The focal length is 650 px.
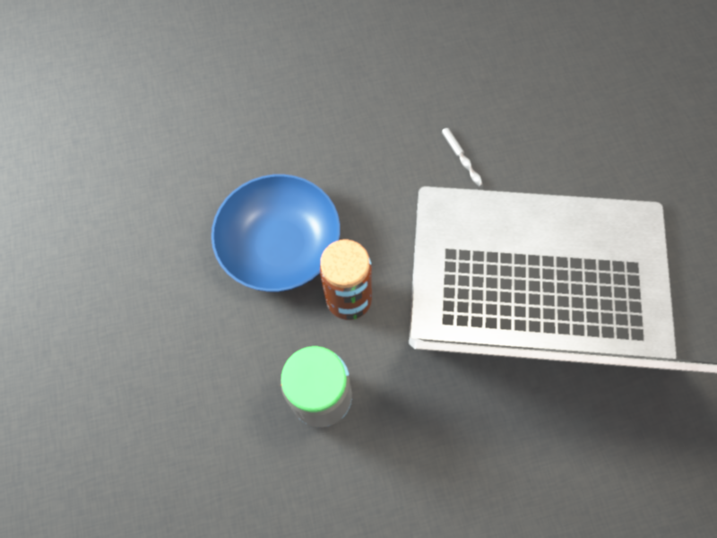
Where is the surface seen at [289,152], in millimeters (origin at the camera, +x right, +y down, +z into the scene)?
(-103, -175, 986)

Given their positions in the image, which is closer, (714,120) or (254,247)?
(254,247)

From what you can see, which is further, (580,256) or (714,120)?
(714,120)

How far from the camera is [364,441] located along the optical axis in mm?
826

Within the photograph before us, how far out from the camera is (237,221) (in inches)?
36.51

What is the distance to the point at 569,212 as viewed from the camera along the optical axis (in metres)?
0.92

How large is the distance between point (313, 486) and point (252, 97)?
0.59 meters

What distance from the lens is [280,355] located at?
870 millimetres

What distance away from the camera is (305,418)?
77.8 cm

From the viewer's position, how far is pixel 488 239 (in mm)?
912

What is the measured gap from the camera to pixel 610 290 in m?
0.88

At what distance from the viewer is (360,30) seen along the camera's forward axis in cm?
107.0

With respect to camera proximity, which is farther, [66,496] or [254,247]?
[254,247]

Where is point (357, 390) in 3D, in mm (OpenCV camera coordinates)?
(-2, 158, 850)

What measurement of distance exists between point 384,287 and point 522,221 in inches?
8.51

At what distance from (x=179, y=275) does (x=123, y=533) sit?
0.34 meters

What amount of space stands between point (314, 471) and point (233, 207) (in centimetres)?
37.5
